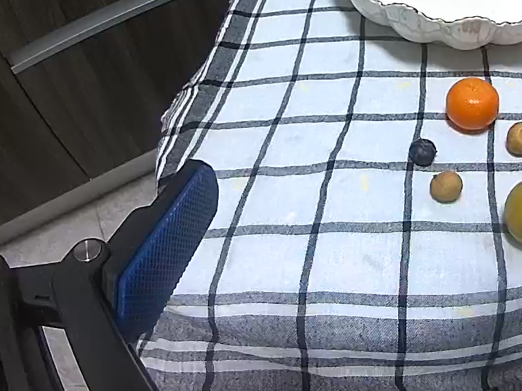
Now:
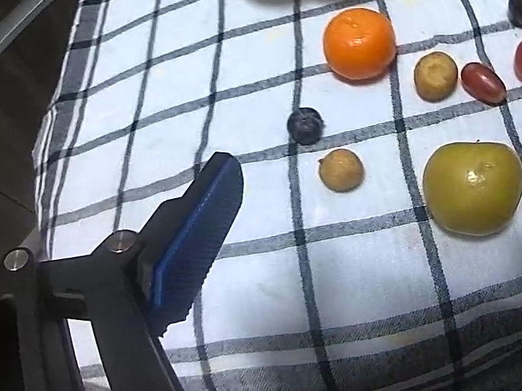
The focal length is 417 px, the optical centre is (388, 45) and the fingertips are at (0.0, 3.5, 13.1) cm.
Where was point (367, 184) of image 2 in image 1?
[461, 201]
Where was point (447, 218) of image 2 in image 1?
[518, 227]
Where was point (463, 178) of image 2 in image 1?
out of view
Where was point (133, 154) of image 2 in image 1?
[272, 142]
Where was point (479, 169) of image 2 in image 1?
out of view
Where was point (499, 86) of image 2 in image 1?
out of view
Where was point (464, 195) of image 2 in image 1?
out of view
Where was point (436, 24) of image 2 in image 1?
out of view
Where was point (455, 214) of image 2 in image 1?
out of view
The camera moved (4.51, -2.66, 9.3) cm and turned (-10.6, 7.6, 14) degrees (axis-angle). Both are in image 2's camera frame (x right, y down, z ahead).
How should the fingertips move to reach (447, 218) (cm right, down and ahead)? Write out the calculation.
In image 1: (518, 227)
Lens distortion: too large to triangulate
Depth by eye ≈ 17.4 cm
Right of the camera ≈ 2.7 cm
Down from the camera ≈ 7.7 cm
From the fingertips = (right, down, depth) − fingertips = (2.7, 7.7, 17.4) − (0.0, 3.5, 13.1) = (2.7, 4.2, 4.3) cm
If I closed now, would that point be between the fingertips? no
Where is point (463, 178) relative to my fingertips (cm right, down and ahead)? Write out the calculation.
In image 1: out of view, so can't triangulate
Depth by eye ≈ 17.2 cm
Right of the camera ≈ 3.2 cm
Down from the camera ≈ 5.8 cm
From the fingertips = (right, down, depth) − fingertips = (3.2, 5.8, 17.2) − (0.0, 3.5, 13.1) = (3.2, 2.3, 4.1) cm
If I closed now, would that point be between the fingertips? no
